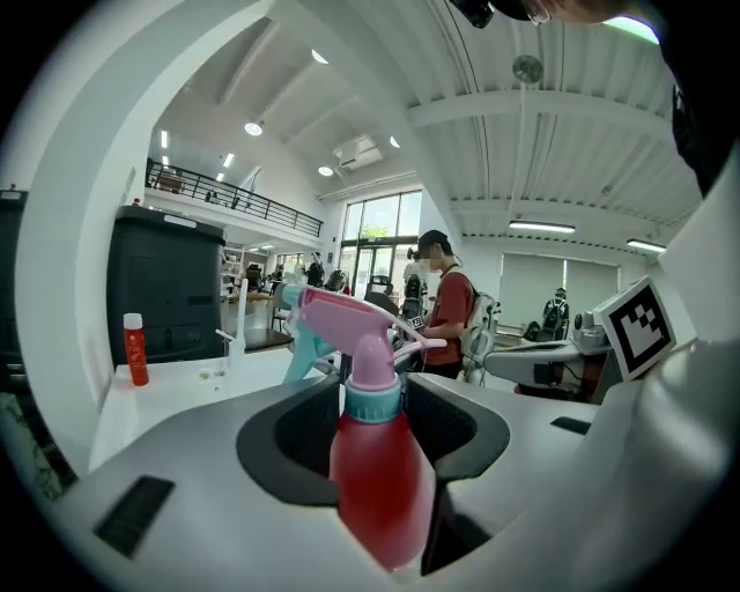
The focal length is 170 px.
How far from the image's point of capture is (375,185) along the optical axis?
550.0 cm

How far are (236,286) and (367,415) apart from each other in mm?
6191

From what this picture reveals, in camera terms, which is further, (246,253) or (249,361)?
(246,253)

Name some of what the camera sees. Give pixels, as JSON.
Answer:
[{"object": "upright red spray bottle", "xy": [378, 487]}]

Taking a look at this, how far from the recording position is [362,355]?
0.083 metres

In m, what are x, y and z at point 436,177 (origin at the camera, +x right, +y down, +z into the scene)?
(0.887, -1.559, 1.993)

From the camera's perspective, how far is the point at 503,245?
3.846m

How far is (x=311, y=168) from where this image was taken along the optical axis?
558.7 centimetres

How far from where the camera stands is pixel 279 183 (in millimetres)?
4991

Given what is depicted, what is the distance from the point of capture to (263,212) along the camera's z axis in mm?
4953

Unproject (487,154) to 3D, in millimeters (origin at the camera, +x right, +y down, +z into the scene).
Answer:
(1374, -1639, 1481)

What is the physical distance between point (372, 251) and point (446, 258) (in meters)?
5.151

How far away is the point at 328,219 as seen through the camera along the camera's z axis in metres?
6.777

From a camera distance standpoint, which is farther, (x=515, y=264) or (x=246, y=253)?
(x=246, y=253)

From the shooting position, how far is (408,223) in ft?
17.358

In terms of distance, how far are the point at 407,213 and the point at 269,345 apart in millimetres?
5547

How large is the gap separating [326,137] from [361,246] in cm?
380.4

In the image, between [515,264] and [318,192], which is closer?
[515,264]
